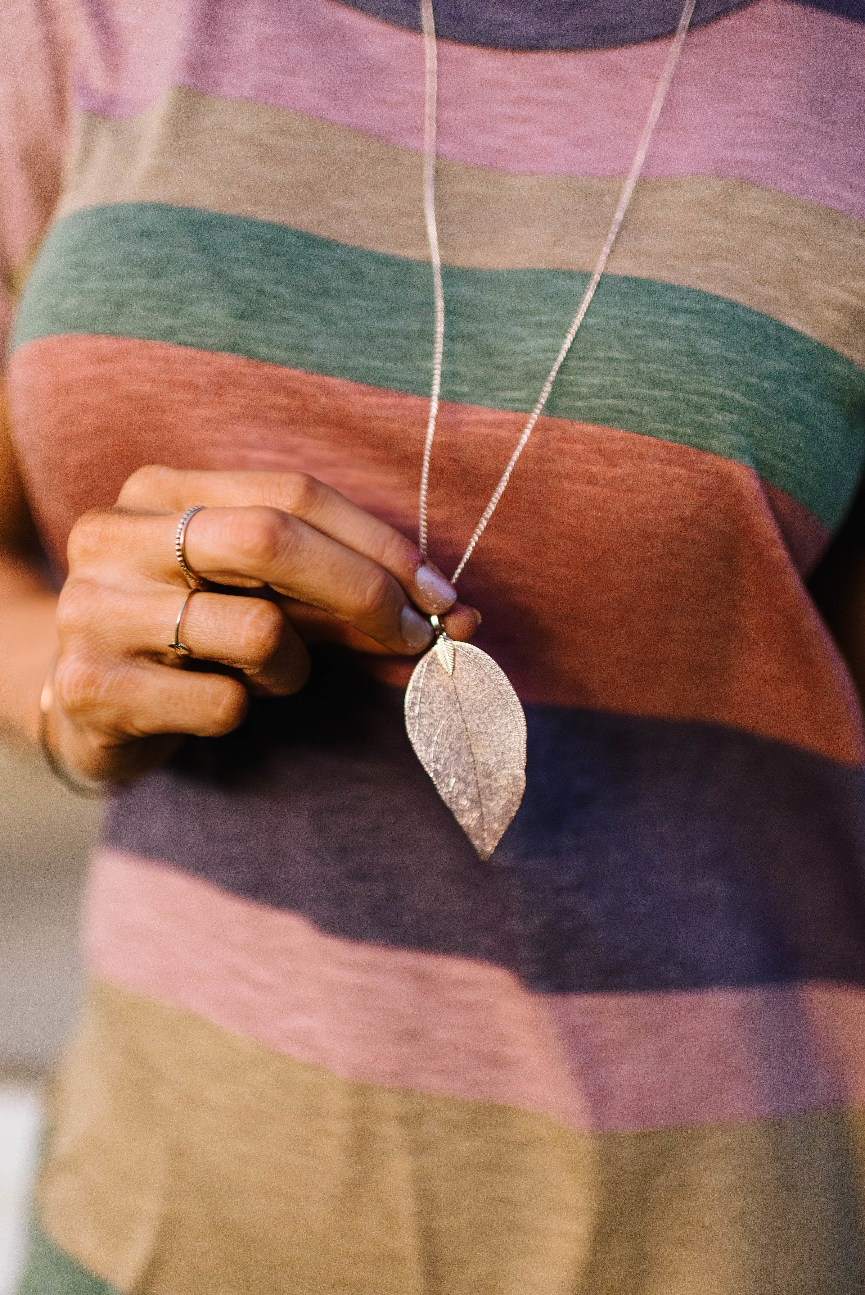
Determine the length of the rose gold leaf pendant at pixel <468, 737>. (in centimeters) Number only. 5.4
Measure how far the gold ring at pixel <183, 548> and the rose gold leaf pendant at pixel <468, 737> are from each other. (in centimeters) Number only. 8.0
Looking at the picture, what's the actual width of the rose gold leaf pendant at pixel <468, 737> in centimeters? Number only. 2.7
How big is the gold ring at pixel <183, 548> along its longest side in centimeters? Number only. 1.8
